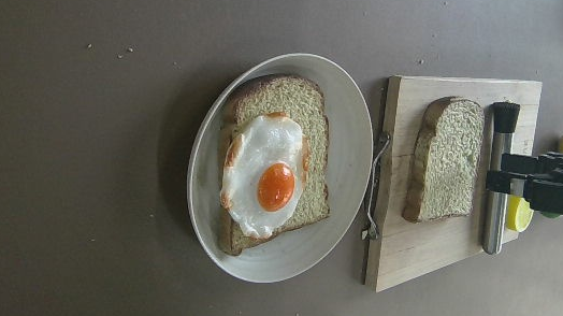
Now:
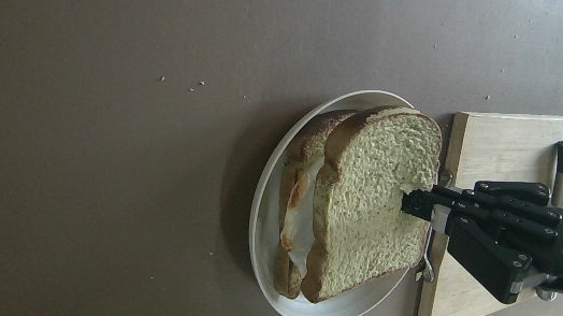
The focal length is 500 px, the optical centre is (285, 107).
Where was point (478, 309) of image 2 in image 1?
[426, 264]
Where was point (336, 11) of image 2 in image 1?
out of view
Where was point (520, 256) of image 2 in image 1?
moved
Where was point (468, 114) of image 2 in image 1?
[401, 77]
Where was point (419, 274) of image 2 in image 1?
[365, 233]
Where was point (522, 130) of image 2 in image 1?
[457, 92]
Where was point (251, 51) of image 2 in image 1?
[179, 18]
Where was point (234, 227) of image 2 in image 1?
[174, 189]
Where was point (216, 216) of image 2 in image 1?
[154, 179]
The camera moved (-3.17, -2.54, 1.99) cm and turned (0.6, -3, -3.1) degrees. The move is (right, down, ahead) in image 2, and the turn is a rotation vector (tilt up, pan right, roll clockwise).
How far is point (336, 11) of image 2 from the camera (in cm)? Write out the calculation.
Match in image 1: out of view, so can't triangulate
Estimated depth ≈ 39.1 cm
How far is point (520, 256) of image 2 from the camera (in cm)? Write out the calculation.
Match in image 1: it moved, so can't triangulate
Estimated depth ≈ 33.0 cm
